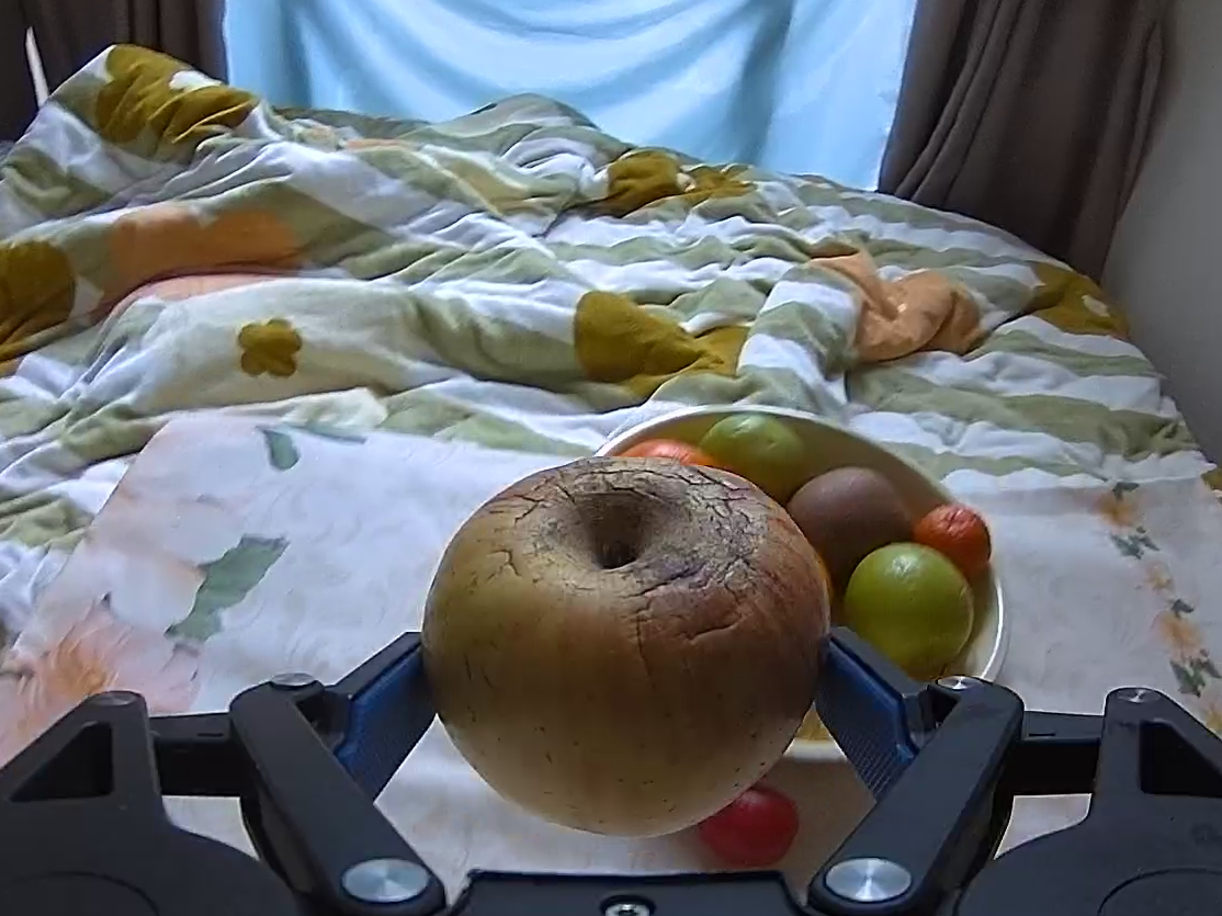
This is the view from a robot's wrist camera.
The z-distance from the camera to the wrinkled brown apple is 11.0 centimetres.
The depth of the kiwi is 33.9 centimetres.
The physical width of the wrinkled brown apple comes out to 6.1 centimetres.
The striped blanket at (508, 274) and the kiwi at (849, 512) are 57.9 centimetres apart.
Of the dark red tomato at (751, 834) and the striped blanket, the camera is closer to the dark red tomato.
